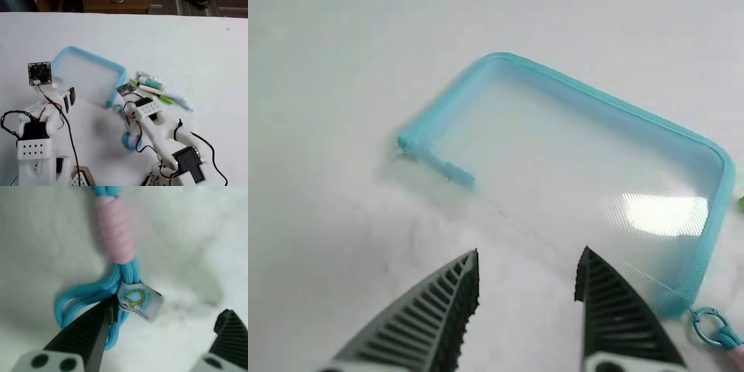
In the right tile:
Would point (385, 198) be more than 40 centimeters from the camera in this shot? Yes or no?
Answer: No
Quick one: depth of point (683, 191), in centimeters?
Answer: Approximately 25.5 centimeters
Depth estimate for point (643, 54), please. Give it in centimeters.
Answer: Approximately 29.7 centimeters
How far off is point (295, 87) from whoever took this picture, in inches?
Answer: Approximately 11.7 inches
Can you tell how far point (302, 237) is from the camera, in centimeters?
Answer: Approximately 25.0 centimeters
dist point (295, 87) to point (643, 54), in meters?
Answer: Approximately 0.295 meters
